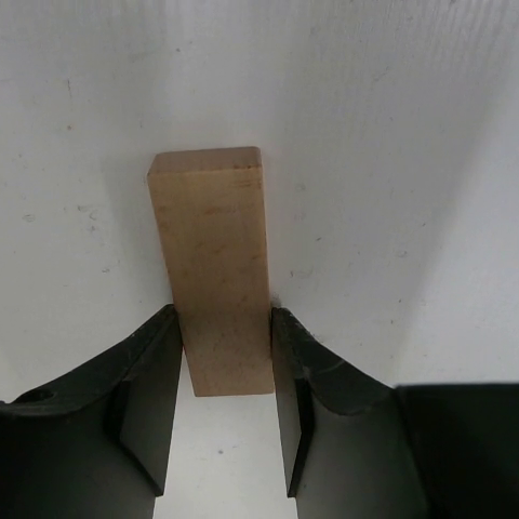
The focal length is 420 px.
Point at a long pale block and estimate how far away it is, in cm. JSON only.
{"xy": [205, 191], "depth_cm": 10.8}
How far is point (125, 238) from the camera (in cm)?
13.5
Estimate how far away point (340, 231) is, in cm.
13.1
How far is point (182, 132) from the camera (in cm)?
11.4
